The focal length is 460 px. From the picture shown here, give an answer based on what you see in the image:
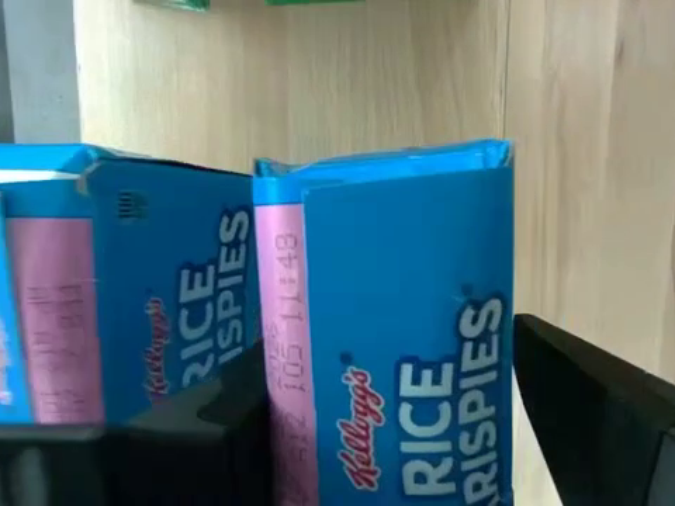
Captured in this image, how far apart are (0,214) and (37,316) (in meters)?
0.017

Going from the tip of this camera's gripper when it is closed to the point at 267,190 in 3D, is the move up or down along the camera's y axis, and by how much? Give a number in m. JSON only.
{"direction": "up", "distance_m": 0.029}

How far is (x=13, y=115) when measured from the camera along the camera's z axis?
1.555 metres

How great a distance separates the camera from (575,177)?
11.44 inches

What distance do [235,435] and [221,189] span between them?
2.50 inches

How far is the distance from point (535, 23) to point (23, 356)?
0.325 meters

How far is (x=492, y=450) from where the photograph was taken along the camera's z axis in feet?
0.220

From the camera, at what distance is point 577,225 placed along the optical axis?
0.293 metres

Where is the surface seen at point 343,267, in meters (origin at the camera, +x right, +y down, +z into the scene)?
(0.001, 0.002, 0.062)

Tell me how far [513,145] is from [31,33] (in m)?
1.714

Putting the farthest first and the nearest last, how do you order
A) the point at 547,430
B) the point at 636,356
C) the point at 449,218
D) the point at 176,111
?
the point at 636,356
the point at 176,111
the point at 547,430
the point at 449,218

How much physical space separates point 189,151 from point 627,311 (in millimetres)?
286

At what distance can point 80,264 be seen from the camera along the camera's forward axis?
3.06 inches

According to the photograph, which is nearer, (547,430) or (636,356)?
(547,430)

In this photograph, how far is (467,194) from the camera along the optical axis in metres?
0.059

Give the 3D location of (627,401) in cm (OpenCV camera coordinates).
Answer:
(4.1, 2.1, 6.1)

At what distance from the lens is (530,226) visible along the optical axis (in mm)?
303

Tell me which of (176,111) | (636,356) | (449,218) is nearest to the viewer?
(449,218)

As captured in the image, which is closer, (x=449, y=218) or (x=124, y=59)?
(x=449, y=218)

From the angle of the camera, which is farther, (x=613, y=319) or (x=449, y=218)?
(x=613, y=319)

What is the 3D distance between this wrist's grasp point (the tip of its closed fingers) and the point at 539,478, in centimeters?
28.7

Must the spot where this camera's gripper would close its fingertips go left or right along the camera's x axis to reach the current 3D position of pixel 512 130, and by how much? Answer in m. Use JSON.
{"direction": "right", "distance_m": 0.099}

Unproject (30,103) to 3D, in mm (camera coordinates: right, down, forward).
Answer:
(-968, -474, 1529)

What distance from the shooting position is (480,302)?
0.062 metres

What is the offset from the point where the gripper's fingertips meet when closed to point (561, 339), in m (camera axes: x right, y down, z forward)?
(0.024, -0.003, -0.022)

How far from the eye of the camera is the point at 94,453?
37 mm

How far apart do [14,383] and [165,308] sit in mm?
25
